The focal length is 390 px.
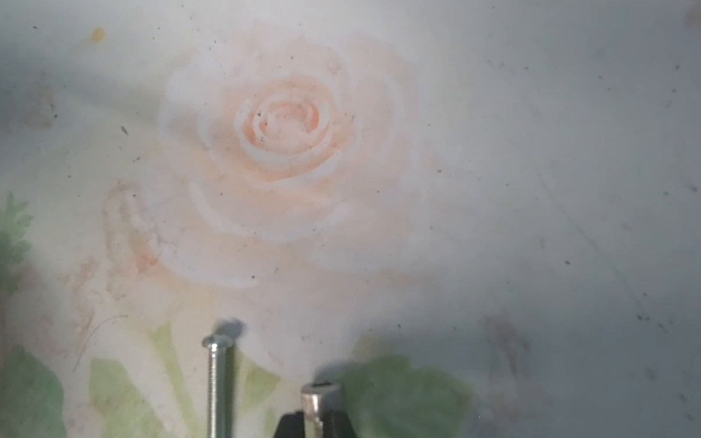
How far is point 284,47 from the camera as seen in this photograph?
5.75 inches

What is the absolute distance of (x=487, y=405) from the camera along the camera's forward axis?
122 mm

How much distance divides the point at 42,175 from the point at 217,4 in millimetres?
93

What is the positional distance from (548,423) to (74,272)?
0.16 metres

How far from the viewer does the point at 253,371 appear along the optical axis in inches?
4.89

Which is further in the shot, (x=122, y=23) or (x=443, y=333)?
(x=122, y=23)

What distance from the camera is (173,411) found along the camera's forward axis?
0.401 ft

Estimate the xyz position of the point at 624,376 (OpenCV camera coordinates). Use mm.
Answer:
(77, 41, 124)

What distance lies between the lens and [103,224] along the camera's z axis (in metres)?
0.13

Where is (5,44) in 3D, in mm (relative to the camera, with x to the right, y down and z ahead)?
(-148, -70, 150)

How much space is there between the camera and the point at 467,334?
126mm

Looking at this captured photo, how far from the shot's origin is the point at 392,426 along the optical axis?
0.12 m

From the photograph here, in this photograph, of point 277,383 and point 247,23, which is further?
point 247,23

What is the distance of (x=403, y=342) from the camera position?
0.13 metres

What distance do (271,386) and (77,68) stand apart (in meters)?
0.14

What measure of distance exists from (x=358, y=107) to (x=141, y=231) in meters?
0.09

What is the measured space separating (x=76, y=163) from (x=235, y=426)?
0.11 m

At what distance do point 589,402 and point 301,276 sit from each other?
89 millimetres

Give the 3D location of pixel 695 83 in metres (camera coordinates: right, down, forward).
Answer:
(0.110, -0.041, 0.140)

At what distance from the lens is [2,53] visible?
14.9 cm
